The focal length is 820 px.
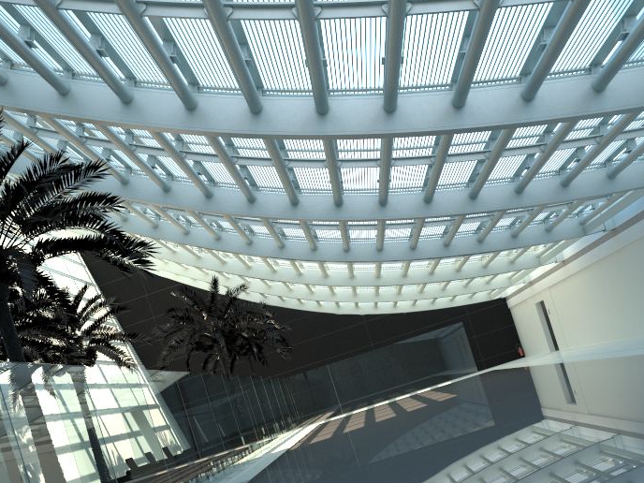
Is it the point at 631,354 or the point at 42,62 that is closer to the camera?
the point at 42,62

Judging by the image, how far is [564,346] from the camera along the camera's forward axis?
1302 inches

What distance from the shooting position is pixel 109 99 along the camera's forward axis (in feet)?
40.7

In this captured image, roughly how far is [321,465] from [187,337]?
53.3 feet

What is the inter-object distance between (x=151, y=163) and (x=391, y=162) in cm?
505

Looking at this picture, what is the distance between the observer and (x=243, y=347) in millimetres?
38684

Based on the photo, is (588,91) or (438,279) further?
(438,279)

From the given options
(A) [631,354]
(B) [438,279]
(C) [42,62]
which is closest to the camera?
(C) [42,62]

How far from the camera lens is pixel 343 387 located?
40.6m

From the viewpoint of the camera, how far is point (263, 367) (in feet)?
139

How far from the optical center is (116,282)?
143 feet

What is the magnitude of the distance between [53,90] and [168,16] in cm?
382

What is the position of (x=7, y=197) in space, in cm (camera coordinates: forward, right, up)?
(1111, -423, 59)

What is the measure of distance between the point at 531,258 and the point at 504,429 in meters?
19.4

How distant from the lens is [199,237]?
2445 centimetres

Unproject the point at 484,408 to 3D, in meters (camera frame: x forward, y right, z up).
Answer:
(16.00, 3.23, -3.29)

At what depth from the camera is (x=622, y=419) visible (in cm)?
851

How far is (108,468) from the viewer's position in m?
11.3

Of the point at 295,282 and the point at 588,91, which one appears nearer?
the point at 588,91

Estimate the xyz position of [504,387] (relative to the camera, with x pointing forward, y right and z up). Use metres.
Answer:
(21.28, 4.81, -3.80)

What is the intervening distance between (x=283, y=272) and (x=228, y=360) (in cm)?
1210

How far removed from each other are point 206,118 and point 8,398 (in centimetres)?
512

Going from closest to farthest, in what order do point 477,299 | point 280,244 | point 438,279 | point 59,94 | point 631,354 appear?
point 59,94 < point 631,354 < point 280,244 < point 438,279 < point 477,299
